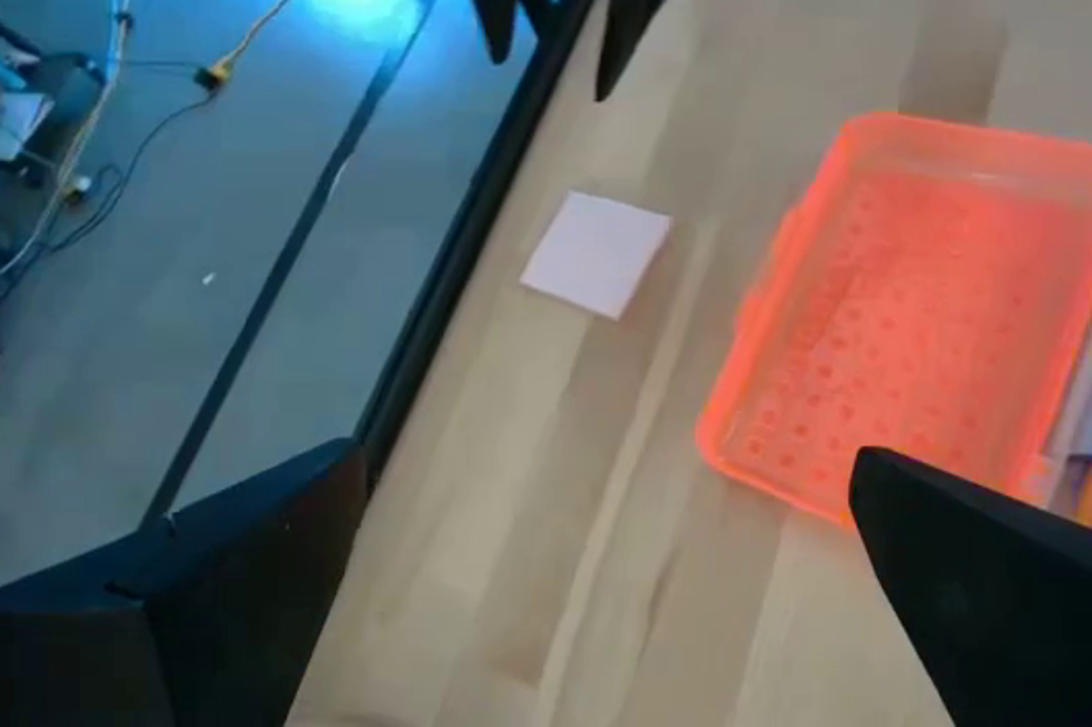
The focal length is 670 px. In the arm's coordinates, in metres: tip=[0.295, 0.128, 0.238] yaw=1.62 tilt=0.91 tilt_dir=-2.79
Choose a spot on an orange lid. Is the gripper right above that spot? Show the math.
Orange lid: pixel (905, 294)
Spot straight below the gripper: (757, 643)
Gap right in the image ≈ 0.100 m
Gap up in the image ≈ 0.164 m
Image right, in the arm's axes = (cos(yaw), sin(yaw)) = (cos(1.62), sin(1.62)) = (-0.049, 0.999)
Image up, in the arm's axes = (-sin(yaw), cos(yaw)) = (-0.999, -0.049)
Move = gap right · image right + gap up · image up = 0.100 · (-0.049, 0.999) + 0.164 · (-0.999, -0.049) = (-0.169, 0.092) m
New position = tip + move = (0.295, 0.128) + (-0.169, 0.092) = (0.126, 0.220) m
Distance to move = √((-0.169)² + 0.092²) = 0.192 m
Lined up (within 0.02 m)? 0.192 ≥ 0.02, so no
